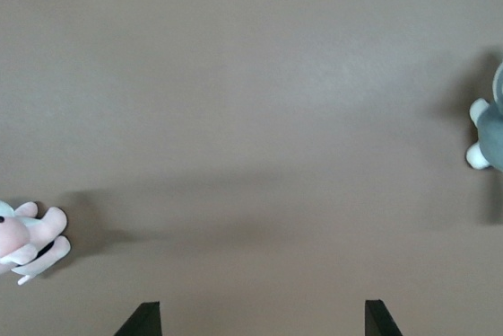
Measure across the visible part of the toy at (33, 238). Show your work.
Physical span ≈ 12.8 cm
Edge pixels: (33, 202), (33, 277)
Span in pixels = 277 − 202 = 75 px
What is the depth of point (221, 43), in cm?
56.0
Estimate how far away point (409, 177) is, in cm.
58.7
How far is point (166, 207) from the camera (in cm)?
61.0
